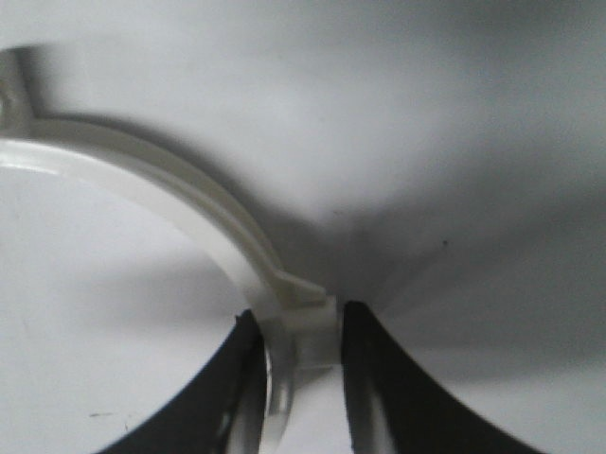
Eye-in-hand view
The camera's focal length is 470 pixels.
> Tell me the distance from the viewpoint to the spot at pixel [126, 51].
108mm
> Range to the spot at pixel [95, 181]?
100mm
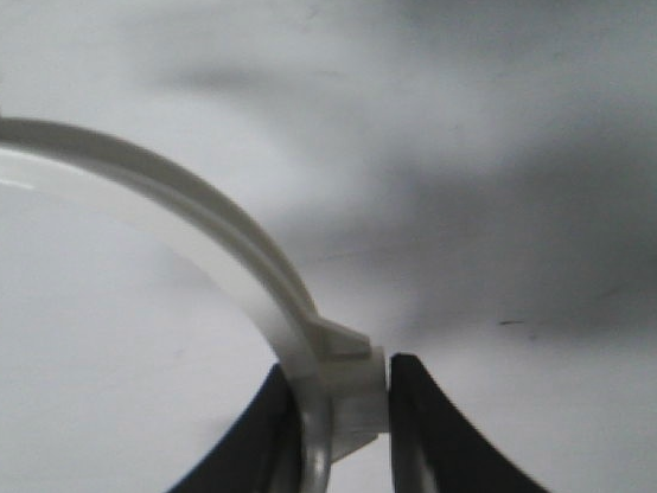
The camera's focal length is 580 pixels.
> Tell me the distance from the viewpoint to the spot at pixel [132, 56].
164mm
> Range to the spot at pixel [97, 370]?
201mm
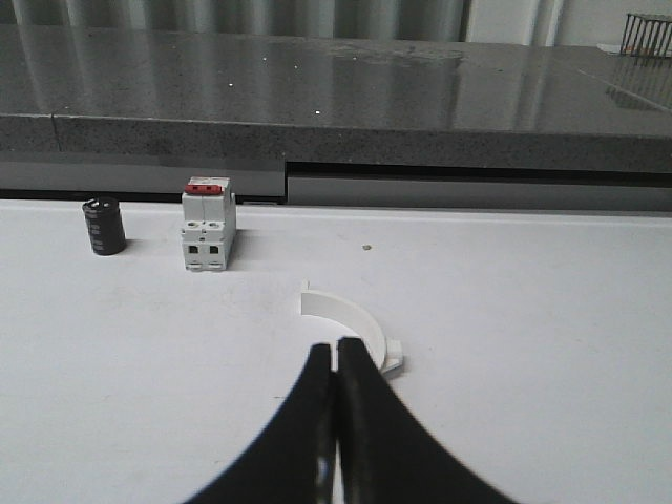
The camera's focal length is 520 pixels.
> Tell me the distance from the viewpoint to the spot at pixel [133, 360].
362mm
> Range to the spot at pixel [126, 410]?
325mm
